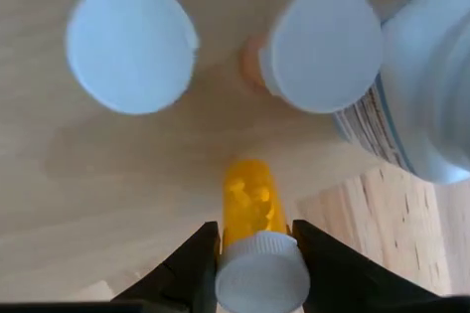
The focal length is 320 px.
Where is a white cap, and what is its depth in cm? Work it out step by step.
Pixel: (262, 281)
Edges: (217, 275), (308, 275)
Apparent size = 308 - 217 = 91 px
Actual size ≈ 2.3 cm
Depth = focal length · actual size / apparent size = 320 · 2.3 / 91 = 8.1 cm
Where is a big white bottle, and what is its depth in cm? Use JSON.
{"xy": [460, 89], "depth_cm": 6.1}
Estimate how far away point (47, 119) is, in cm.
12.4
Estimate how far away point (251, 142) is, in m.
0.134
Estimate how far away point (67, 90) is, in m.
0.122
